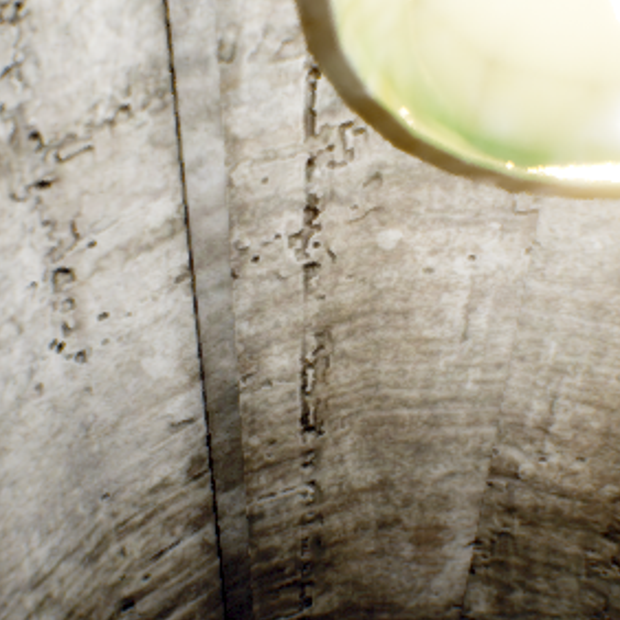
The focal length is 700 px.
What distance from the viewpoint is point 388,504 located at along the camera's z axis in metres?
1.23

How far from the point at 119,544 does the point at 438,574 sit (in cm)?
60

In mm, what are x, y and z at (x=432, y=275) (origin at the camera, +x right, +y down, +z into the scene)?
(171, -49, 968)

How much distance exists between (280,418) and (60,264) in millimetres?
416

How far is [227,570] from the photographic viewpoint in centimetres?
121

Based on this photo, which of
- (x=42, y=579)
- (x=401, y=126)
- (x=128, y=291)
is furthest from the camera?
(x=42, y=579)

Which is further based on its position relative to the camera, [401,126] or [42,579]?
[42,579]

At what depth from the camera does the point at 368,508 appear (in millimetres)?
1233

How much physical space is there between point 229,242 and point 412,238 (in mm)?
244

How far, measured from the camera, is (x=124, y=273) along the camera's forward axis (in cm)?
86

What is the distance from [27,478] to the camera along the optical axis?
0.93m

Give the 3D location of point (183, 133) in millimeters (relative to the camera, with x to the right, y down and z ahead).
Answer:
(-139, -198, 783)

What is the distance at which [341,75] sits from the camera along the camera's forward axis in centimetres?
50

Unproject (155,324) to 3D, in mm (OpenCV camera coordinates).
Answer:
(-197, 17, 915)

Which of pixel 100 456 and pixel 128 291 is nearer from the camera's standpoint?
pixel 128 291

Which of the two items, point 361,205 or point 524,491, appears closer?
point 361,205

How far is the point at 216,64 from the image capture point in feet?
2.47

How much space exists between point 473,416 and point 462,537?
29 centimetres

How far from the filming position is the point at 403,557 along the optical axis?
51.4 inches

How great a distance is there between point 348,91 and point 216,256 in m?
0.40

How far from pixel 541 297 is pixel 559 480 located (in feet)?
1.17

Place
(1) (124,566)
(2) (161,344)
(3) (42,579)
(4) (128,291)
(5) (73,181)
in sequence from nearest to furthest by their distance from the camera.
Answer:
(5) (73,181) → (4) (128,291) → (2) (161,344) → (3) (42,579) → (1) (124,566)

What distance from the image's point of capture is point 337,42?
0.47 m
